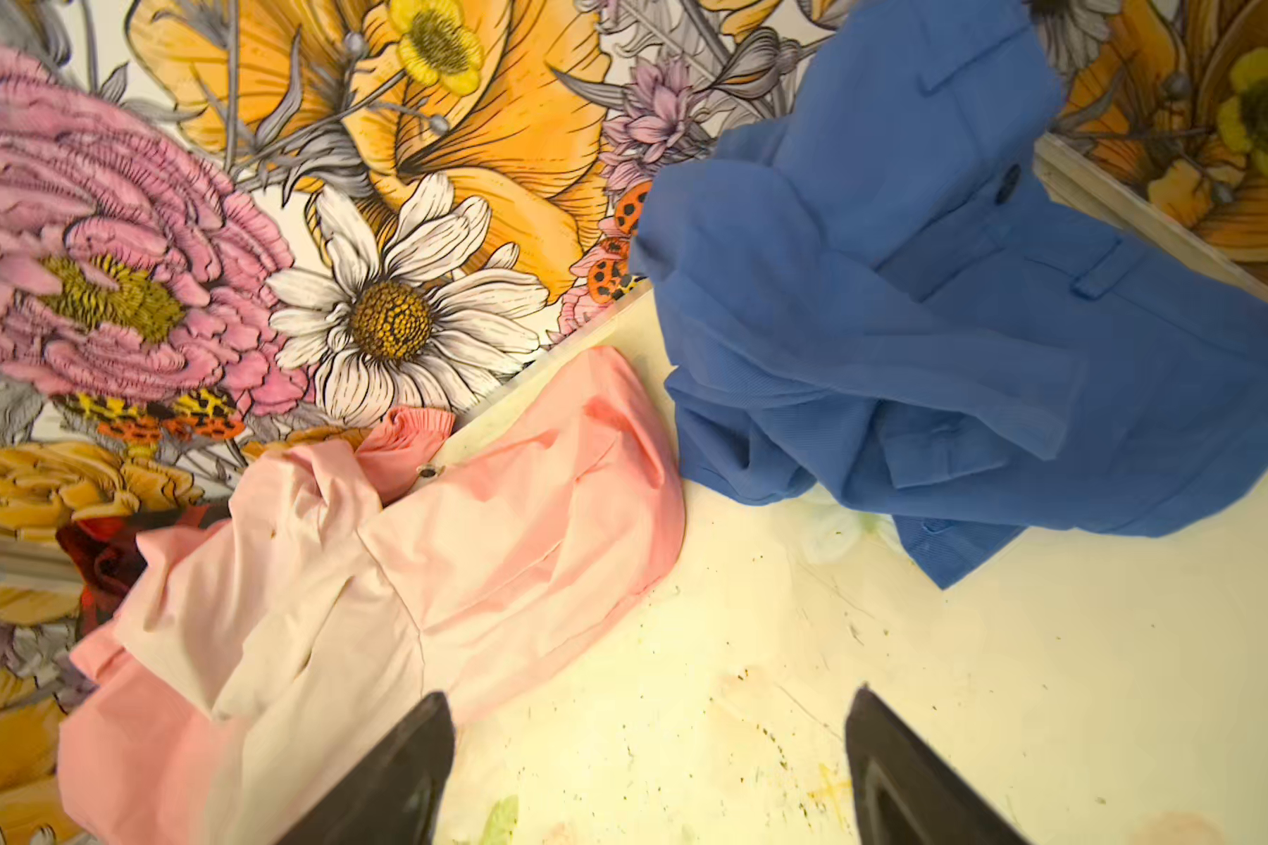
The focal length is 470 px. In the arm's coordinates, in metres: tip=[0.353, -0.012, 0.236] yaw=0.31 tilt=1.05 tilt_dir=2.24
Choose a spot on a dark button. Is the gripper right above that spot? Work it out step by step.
Dark button: pixel (1015, 171)
Spot straight below the gripper: (854, 709)
Offset right in the picture ≈ 0.154 m
Offset up in the picture ≈ 0.265 m
Picture right, in the arm's axes = (cos(yaw), sin(yaw)) = (cos(0.31), sin(0.31)) = (0.952, 0.305)
Picture up, in the arm's axes = (-sin(yaw), cos(yaw)) = (-0.305, 0.952)
Move = offset right × picture right + offset up × picture up = 0.154 × (0.952, 0.305) + 0.265 × (-0.305, 0.952) = (0.066, 0.299) m
New position = tip + move = (0.353, -0.012) + (0.066, 0.299) = (0.419, 0.287) m
Distance to move = √(0.066² + 0.299²) = 0.306 m
Lined up (within 0.02 m)? 0.306 ≥ 0.02, so no
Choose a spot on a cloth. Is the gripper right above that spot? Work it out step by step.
Cloth: pixel (291, 620)
Spot straight below the gripper: (854, 709)
Offset right in the picture ≈ -0.412 m
Offset up in the picture ≈ 0.066 m
Picture right, in the arm's axes = (cos(yaw), sin(yaw)) = (cos(0.31), sin(0.31)) = (0.952, 0.305)
Picture up, in the arm's axes = (-sin(yaw), cos(yaw)) = (-0.305, 0.952)
Move = offset right × picture right + offset up × picture up = -0.412 × (0.952, 0.305) + 0.066 × (-0.305, 0.952) = (-0.412, -0.063) m
New position = tip + move = (0.353, -0.012) + (-0.412, -0.063) = (-0.059, -0.075) m
Distance to move = √((-0.412)² + (-0.063)²) = 0.417 m
Lined up (within 0.02 m)? 0.417 ≥ 0.02, so no
